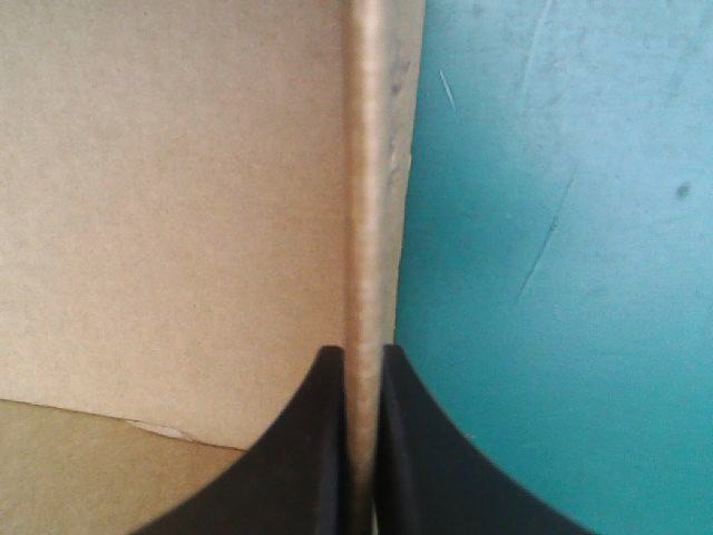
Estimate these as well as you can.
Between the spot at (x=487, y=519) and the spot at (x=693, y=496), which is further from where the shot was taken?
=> The spot at (x=693, y=496)
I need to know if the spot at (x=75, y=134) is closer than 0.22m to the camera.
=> Yep
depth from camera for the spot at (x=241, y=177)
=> Roughly 0.170m
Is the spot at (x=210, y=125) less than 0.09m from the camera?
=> Nope
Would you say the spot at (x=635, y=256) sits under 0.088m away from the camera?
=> Nope
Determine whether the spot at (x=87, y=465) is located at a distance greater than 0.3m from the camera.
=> Nope
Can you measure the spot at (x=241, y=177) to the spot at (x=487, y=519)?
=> Roughly 0.130m
